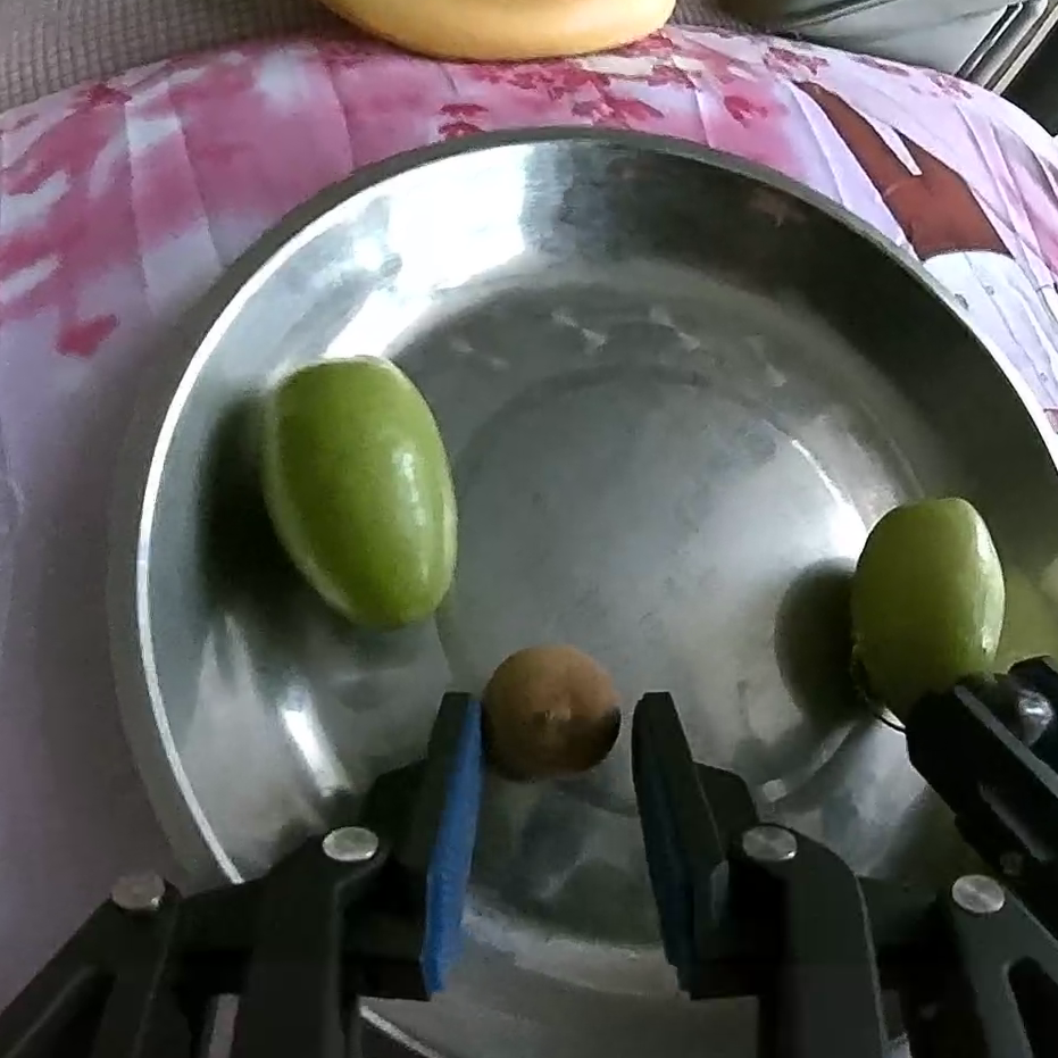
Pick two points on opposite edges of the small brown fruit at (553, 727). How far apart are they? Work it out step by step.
Physical size ≈ 2.3 cm
Edges: (545, 647), (558, 777)
Apparent size = √((558 − 545)² + (777 − 647)²) = 131 px
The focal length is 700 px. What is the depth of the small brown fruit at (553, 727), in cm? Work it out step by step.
Distance from the camera = focal length × physical size ÷ apparent size = 700 × 2.3 ÷ 131 = 12.3 cm
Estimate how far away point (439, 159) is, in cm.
15.6
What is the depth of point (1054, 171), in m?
0.30
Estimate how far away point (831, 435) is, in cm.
18.9
